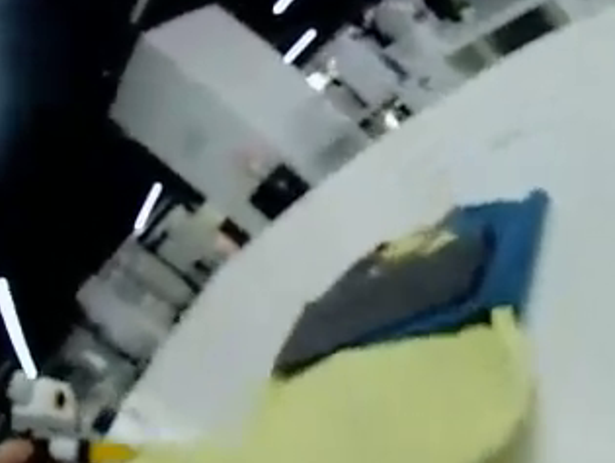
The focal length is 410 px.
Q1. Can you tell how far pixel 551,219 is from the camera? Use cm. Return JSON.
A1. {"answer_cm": 31.9}

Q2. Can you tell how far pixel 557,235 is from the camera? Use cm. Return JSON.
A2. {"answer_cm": 29.6}

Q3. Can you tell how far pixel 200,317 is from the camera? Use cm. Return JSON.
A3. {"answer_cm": 152.8}

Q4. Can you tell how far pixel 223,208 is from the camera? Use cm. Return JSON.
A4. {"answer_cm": 365.3}

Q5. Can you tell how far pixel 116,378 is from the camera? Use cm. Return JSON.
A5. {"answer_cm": 487.6}

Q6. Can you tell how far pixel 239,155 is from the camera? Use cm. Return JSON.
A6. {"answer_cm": 322.3}

